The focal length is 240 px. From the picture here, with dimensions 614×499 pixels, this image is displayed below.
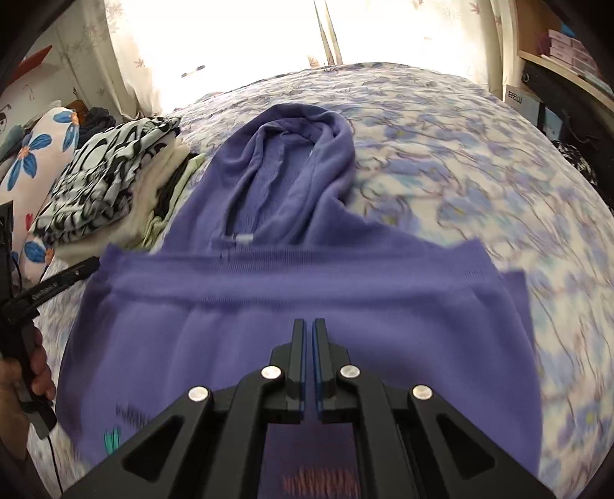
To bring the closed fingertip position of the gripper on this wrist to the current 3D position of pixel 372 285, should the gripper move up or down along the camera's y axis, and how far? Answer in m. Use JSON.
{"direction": "up", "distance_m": 0.022}

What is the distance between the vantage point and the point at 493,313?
0.420ft

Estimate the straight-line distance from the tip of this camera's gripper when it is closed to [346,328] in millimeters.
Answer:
29

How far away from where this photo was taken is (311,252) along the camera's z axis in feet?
0.66

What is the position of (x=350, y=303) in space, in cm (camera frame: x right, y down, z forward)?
(2.9, 2.6, 15.8)

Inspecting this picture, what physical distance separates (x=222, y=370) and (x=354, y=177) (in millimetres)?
257

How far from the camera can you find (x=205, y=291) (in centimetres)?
18.6

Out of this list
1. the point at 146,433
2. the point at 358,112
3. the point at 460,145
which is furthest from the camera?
the point at 358,112

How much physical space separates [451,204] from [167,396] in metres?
0.33

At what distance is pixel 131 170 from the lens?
250mm

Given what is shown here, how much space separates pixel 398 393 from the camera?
68 millimetres

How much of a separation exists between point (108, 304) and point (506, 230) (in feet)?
1.56

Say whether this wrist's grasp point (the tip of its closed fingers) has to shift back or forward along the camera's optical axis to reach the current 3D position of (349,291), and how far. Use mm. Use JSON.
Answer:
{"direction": "forward", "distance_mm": 35}

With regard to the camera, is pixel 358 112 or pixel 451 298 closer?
pixel 451 298

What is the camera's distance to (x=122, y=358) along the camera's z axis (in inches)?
5.97

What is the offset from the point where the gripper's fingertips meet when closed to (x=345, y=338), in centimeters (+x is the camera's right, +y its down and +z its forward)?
(2.2, 0.9, 1.1)

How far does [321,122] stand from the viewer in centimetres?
31.7

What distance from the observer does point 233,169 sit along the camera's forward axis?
30.7cm

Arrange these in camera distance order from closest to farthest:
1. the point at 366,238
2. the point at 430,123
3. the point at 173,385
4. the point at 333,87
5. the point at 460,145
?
the point at 173,385
the point at 366,238
the point at 460,145
the point at 430,123
the point at 333,87

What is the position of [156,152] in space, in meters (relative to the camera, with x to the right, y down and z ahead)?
(-0.250, -0.184, 0.297)

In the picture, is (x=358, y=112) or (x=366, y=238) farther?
(x=358, y=112)

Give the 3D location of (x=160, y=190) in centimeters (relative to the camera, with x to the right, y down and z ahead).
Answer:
(-25.6, -13.0, 33.7)

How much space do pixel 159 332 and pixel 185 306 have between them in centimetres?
3.5

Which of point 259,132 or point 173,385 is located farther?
point 259,132

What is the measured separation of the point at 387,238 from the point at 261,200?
0.15 m

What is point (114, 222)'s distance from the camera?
0.860 ft

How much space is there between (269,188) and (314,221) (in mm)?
96
